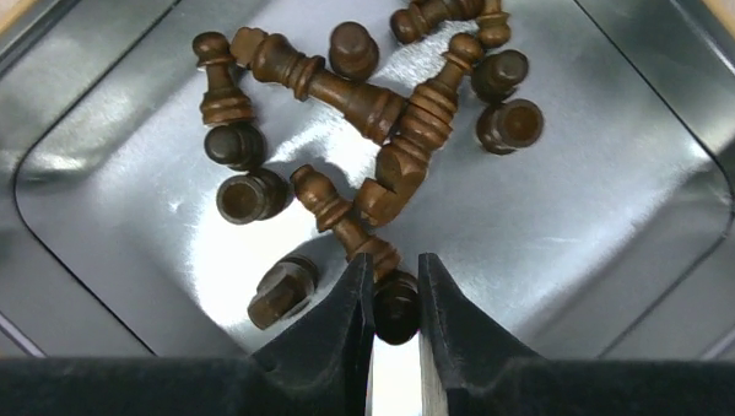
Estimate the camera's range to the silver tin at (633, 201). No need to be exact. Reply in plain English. The range from the camera to the silver tin at (633, 201) is 17 centimetres.
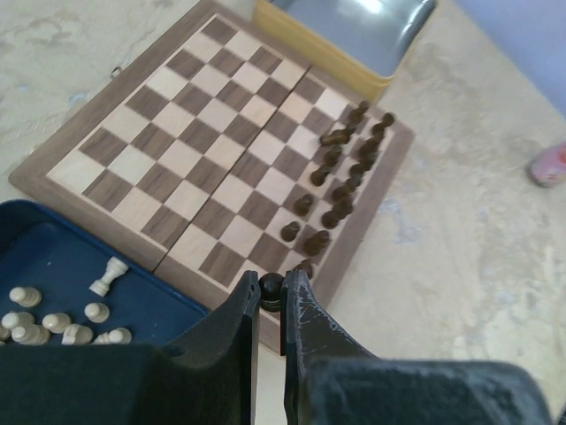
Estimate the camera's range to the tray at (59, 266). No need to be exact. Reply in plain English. The range from the camera to the tray at (59, 266) is 32 centimetres.
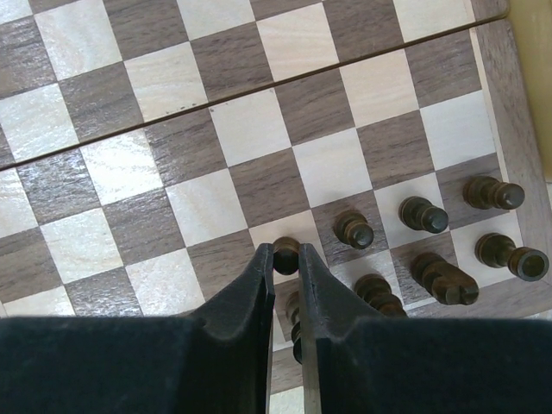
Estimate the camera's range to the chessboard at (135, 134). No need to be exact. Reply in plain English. The range from the camera to the chessboard at (135, 134) is 17 centimetres.
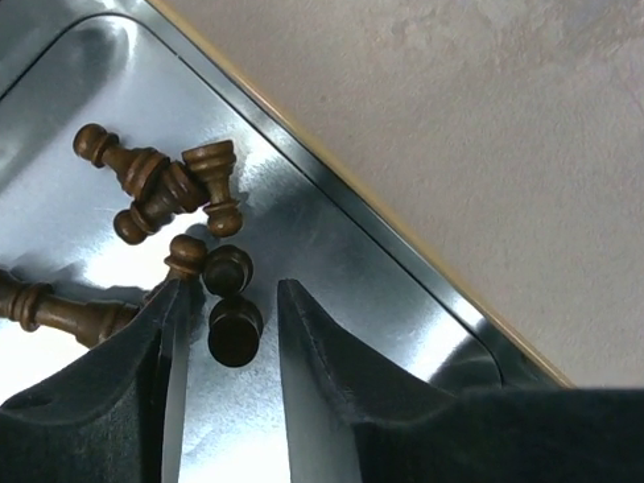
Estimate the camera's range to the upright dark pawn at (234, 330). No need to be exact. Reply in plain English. The range from the camera to the upright dark pawn at (234, 330) is 15 centimetres.
